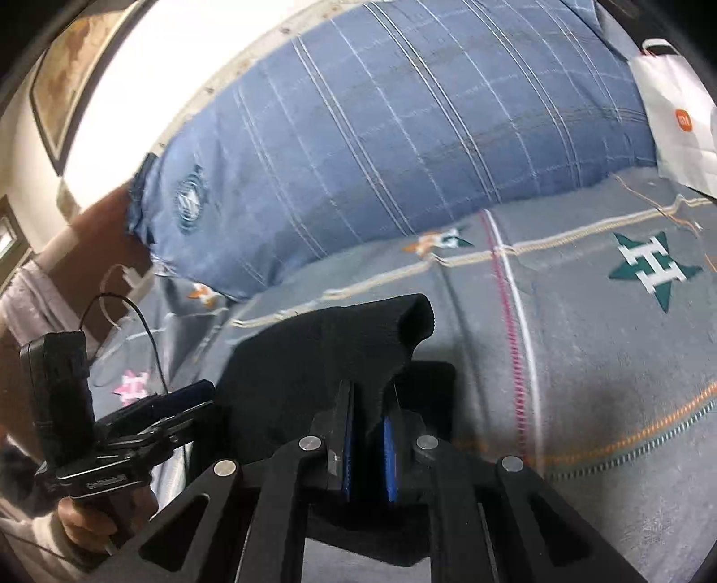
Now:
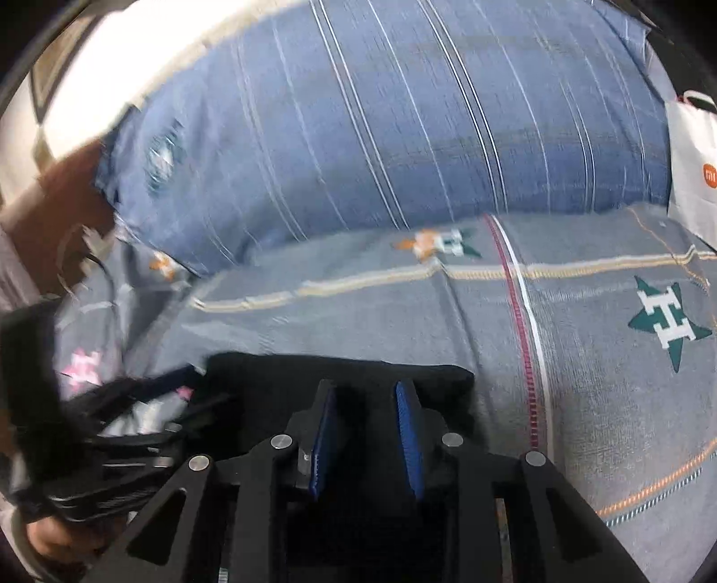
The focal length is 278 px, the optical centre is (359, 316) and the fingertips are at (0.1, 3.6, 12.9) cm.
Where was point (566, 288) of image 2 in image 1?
[548, 257]
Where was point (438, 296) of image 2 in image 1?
[433, 283]
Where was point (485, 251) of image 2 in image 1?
[477, 240]
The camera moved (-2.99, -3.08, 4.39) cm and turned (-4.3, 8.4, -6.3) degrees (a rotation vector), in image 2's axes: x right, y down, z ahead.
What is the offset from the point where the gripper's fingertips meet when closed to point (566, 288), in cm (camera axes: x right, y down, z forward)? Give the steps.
Match in image 1: (548, 257)
Lens distortion: too large to triangulate
Estimated depth ≈ 19.8 cm
Right of the camera ≈ 18.6 cm
Down from the camera ≈ -2.5 cm
Offset = (right, down, depth) - fingertips = (18.6, -2.5, 19.8) - (0.1, 3.6, 12.9) = (18.5, -6.1, 6.9) cm
Would closing now pinch that exact spot? no
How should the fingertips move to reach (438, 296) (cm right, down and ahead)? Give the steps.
Match in image 1: (433, 283)
Lens distortion: small
Corrected for the turn = (433, 283) rotated by (4.3, -8.4, 6.3) degrees = (396, 269)
Shift in x = 396 - 438 = -42 px
Pixels from centre = 396 - 359 = 37 px
Depth = (focal length · move right - pixels from centre · move ahead) / shift = (278 · (-2.99) - 37 · 4.39) / (-42) = (-831.22 - 162.43) / (-42) = -993.65 / (-42) = 23.7 cm
Right of the camera ≈ 6.9 cm
Down from the camera ≈ -1.7 cm
Offset = (right, down, depth) - fingertips = (6.9, -1.7, 23.7) - (0.1, 3.6, 12.9) = (6.8, -5.3, 10.8) cm
Would closing now pinch that exact spot? no
